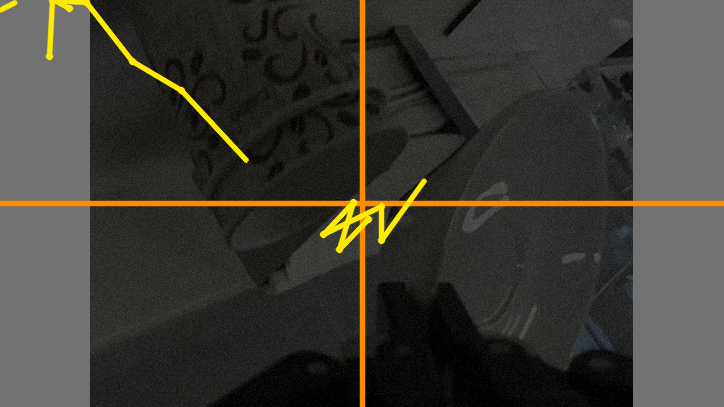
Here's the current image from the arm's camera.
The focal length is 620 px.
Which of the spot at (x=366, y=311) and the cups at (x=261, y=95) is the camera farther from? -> the spot at (x=366, y=311)
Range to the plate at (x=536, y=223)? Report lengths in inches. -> 8.6 inches
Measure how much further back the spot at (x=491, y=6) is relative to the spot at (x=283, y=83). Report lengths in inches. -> 13.3 inches
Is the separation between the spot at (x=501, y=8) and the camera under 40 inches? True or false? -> true
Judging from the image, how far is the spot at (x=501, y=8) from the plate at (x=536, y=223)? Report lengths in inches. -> 16.1 inches
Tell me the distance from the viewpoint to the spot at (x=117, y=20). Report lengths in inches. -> 11.6 inches
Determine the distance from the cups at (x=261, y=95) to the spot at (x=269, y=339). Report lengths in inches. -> 12.1 inches
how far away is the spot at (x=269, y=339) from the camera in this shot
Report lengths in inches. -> 19.2 inches
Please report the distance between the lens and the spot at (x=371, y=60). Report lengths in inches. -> 18.2 inches
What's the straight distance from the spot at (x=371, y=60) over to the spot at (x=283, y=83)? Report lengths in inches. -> 9.8 inches
